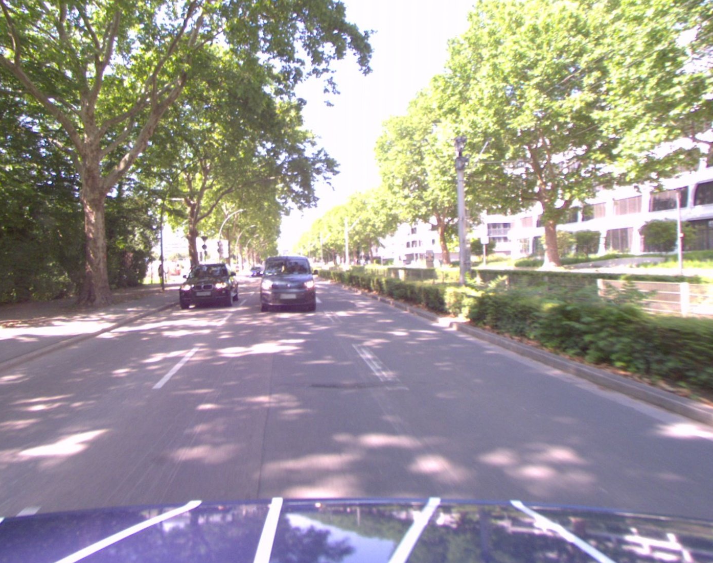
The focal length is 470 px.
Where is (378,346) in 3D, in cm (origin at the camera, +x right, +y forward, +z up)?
(33, 947, -128)

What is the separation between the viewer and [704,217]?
5132cm

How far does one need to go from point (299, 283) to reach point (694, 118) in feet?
68.5

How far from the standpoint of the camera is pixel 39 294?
18.1m

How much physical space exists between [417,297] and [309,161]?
2536cm

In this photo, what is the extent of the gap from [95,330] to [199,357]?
5.20 m

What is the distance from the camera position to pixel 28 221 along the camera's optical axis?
669 inches

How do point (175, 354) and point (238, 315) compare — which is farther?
point (238, 315)

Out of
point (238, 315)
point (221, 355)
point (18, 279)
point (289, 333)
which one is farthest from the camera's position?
point (18, 279)

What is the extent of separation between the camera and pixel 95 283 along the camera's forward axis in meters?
16.4

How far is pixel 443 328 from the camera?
1195 centimetres

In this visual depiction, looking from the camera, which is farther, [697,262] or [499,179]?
[499,179]

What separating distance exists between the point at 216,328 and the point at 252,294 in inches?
512

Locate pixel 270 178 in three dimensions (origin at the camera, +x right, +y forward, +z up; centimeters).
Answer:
(-768, 3882, 878)

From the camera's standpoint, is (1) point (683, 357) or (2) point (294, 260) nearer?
(1) point (683, 357)

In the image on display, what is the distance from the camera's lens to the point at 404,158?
198ft

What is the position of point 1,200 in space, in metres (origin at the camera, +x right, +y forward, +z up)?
(-12.50, 14.35, 2.82)

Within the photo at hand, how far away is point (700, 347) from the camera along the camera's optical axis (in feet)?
18.1

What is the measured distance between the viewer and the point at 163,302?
1972 centimetres

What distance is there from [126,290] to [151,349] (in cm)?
2234

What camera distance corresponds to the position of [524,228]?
85.4m

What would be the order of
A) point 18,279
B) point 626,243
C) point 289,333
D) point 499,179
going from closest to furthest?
point 289,333 < point 18,279 < point 499,179 < point 626,243

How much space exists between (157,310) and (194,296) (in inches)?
64.6
